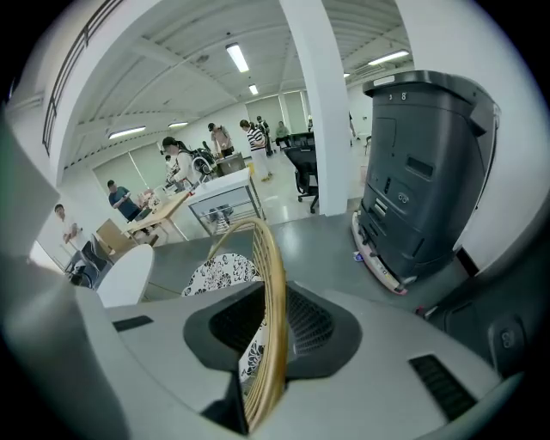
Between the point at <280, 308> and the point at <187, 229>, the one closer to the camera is the point at <280, 308>.
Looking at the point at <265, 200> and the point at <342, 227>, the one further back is the point at <265, 200>.
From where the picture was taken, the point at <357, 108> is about 3.433 m away.
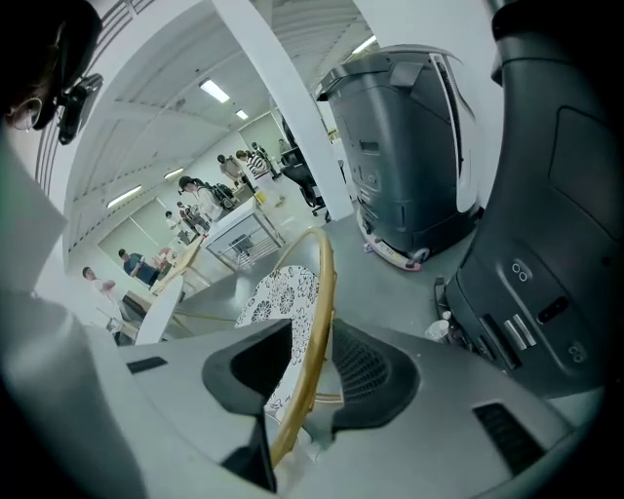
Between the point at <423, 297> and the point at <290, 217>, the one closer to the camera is the point at <423, 297>.
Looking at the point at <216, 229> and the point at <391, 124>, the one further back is the point at <216, 229>.
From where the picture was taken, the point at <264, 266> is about 1.435 m away.
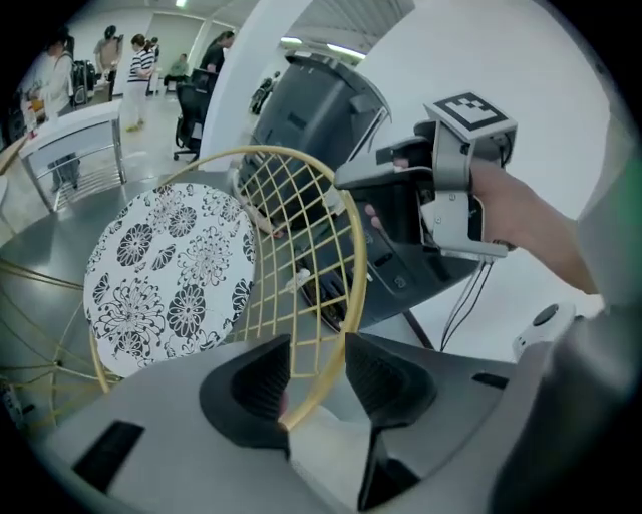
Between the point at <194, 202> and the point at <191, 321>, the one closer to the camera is the point at <191, 321>.
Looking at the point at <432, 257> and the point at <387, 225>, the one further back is the point at <432, 257>.
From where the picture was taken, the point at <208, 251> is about 0.271 m away.
